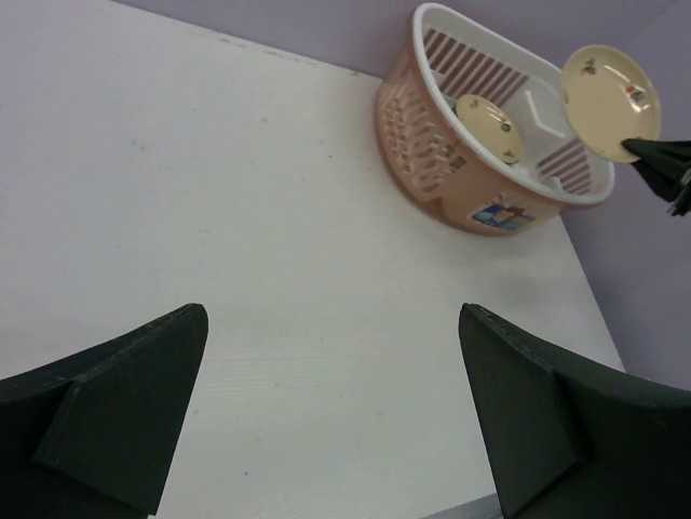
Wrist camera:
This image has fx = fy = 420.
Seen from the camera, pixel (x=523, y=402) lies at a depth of 96 millimeters.
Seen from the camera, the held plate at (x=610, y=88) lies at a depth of 516 millimeters.
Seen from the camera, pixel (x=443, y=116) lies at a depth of 513 millimeters.
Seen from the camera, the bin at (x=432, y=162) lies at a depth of 571 millimeters.
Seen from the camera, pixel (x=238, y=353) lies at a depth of 439 millimeters.
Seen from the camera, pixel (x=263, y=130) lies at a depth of 576 millimeters.
